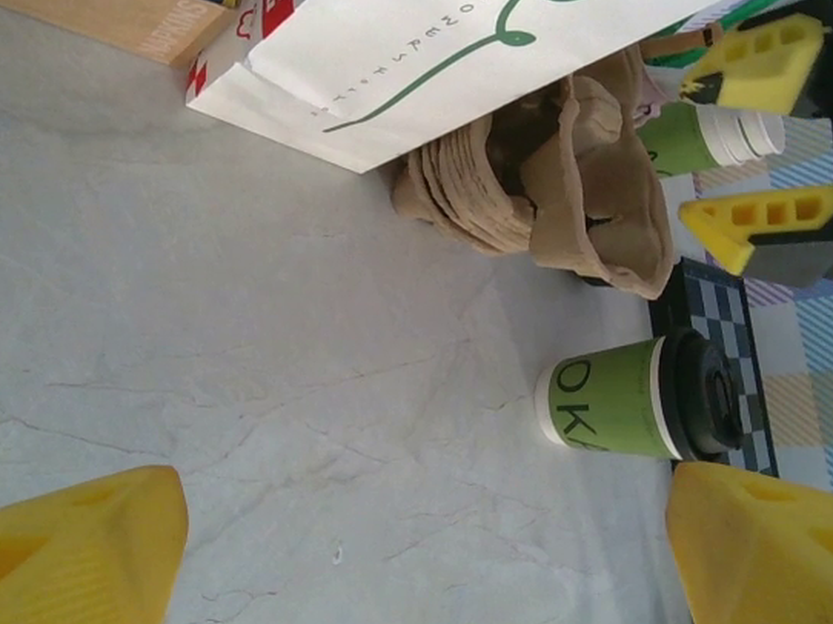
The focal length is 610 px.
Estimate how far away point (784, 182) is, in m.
0.784
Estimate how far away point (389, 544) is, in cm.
32.7
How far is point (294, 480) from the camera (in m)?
0.295
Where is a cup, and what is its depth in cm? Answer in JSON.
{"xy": [660, 397], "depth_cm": 36.9}
